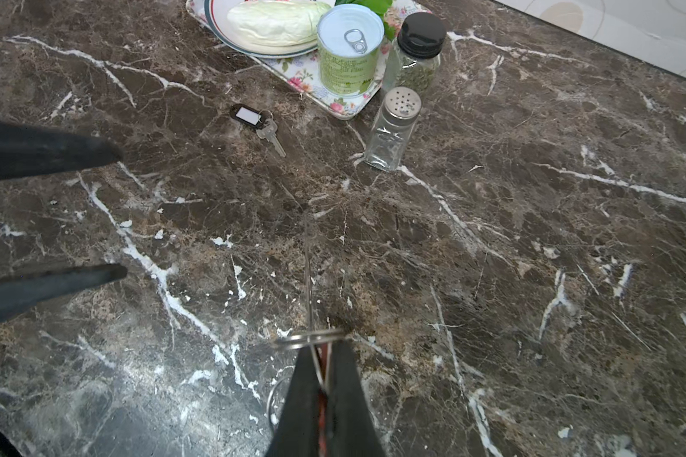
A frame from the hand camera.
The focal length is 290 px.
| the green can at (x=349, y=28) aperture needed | 6.6 centimetres |
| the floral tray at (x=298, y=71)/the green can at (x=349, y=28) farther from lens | the floral tray |
